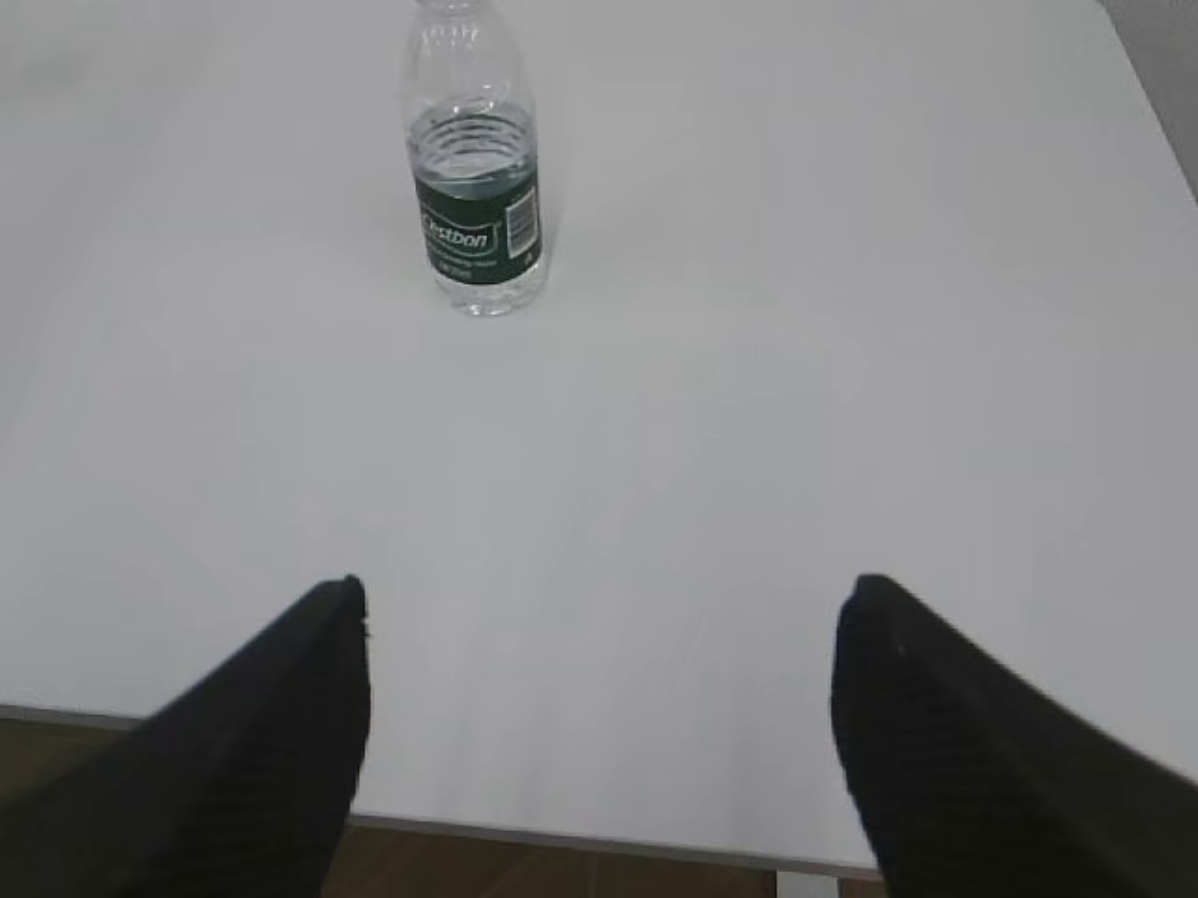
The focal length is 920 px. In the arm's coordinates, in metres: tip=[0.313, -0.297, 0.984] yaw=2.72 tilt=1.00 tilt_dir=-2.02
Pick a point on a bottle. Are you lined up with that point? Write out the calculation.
Bottle: pixel (472, 169)
Going straight down, the gripper lands at: (555, 857)
Offset right in the image: about -0.039 m
Offset up in the image: about 0.261 m
Image right, in the arm's axes = (cos(yaw), sin(yaw)) = (cos(2.72), sin(2.72)) = (-0.912, 0.409)
Image up, in the arm's axes = (-sin(yaw), cos(yaw)) = (-0.409, -0.912)
Move = offset right * image right + offset up * image up = -0.039 * (-0.912, 0.409) + 0.261 * (-0.409, -0.912) = (-0.071, -0.254) m
New position = tip + move = (0.313, -0.297) + (-0.071, -0.254) = (0.242, -0.551) m
Length of the move = sqrt((-0.071)^2 + (-0.254)^2) = 0.264 m
Lined up (within 0.02 m)? 0.264 >= 0.02, so no
